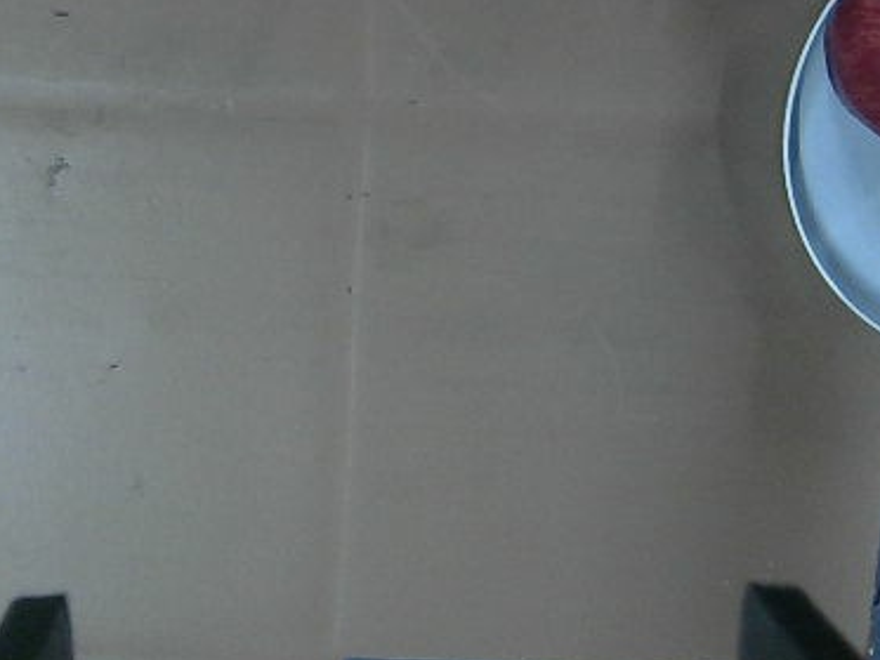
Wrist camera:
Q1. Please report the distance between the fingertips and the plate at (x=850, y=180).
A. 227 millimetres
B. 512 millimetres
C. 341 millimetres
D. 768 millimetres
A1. C. 341 millimetres

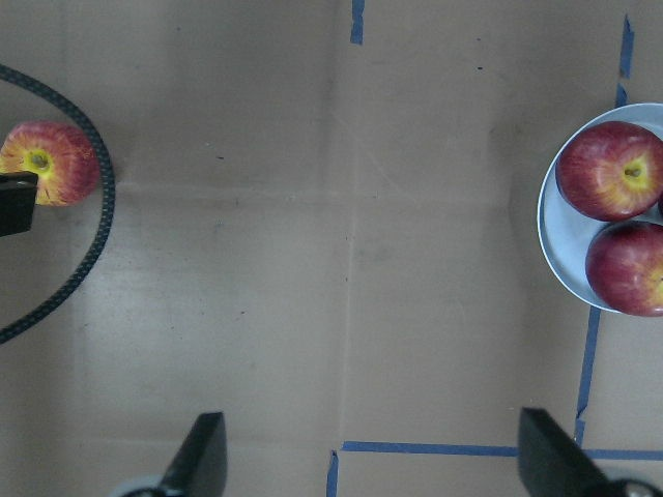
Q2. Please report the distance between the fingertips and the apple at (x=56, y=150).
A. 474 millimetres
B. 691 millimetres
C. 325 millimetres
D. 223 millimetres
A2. C. 325 millimetres

